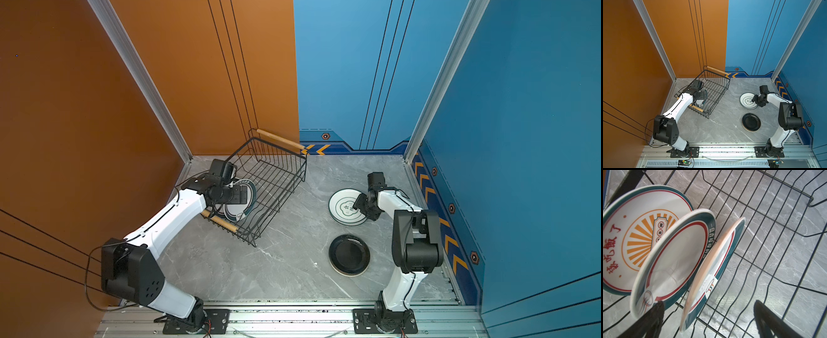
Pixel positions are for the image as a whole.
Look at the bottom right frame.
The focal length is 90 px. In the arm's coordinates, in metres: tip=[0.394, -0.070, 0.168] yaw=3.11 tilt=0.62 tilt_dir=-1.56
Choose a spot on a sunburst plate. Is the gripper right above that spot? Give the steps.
Sunburst plate: pixel (621, 239)
Where the gripper would land: (710, 284)
Error right in the image ≈ -0.109 m
Error up in the image ≈ 0.070 m
Image right, in the arm's axes = (cos(yaw), sin(yaw)) = (cos(3.11), sin(3.11)) = (-1.000, 0.032)
Image up, in the arm's axes = (-sin(yaw), cos(yaw)) = (-0.032, -1.000)
Move = error right · image right + error up · image up = -0.109 · (-1.000, 0.032) + 0.070 · (-0.032, -1.000) = (0.107, -0.073) m
Goal = tip + move = (0.394, -0.070) + (0.107, -0.073) = (0.501, -0.143) m
Length of the move = √(0.107² + (-0.073)²) = 0.130 m
Lined up (within 0.02 m)? 0.130 ≥ 0.02, so no
